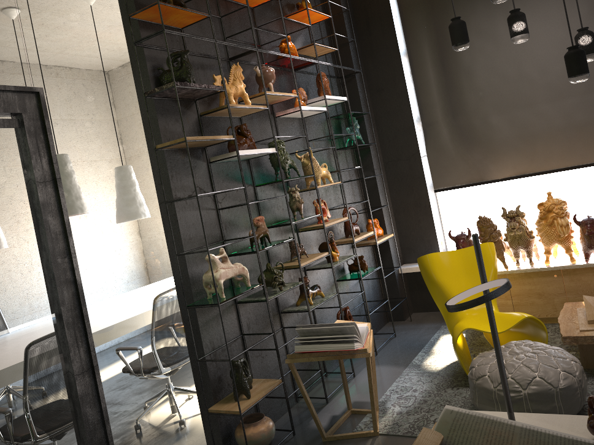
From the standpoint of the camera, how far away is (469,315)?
4.37 m

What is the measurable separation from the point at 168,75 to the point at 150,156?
21.2 inches

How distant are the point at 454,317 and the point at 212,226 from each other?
213 cm

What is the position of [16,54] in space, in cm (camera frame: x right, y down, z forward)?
(-144, -86, 271)

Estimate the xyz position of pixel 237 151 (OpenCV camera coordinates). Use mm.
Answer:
(-402, -485, 3655)

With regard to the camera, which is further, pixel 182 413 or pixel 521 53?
pixel 521 53

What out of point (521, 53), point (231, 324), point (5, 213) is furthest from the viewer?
point (521, 53)

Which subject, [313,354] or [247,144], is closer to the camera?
[313,354]

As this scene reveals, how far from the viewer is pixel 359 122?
231 inches

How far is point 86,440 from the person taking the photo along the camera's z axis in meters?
2.81

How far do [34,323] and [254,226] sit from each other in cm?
173

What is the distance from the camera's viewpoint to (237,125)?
12.9 feet

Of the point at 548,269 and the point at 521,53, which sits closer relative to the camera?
the point at 548,269

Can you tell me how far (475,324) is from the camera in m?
4.13

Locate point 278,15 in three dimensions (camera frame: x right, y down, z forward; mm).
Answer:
(-168, -1922, 4925)

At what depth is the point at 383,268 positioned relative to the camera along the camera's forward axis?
5.96 metres

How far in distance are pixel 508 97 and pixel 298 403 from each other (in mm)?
3521

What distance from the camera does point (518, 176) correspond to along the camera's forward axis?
5428mm

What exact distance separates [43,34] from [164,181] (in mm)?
1101

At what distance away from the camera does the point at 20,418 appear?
2560mm

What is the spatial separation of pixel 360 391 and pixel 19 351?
2.59 m

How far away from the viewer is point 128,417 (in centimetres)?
305

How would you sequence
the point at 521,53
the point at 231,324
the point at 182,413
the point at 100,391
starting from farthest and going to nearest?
the point at 521,53 → the point at 231,324 → the point at 182,413 → the point at 100,391
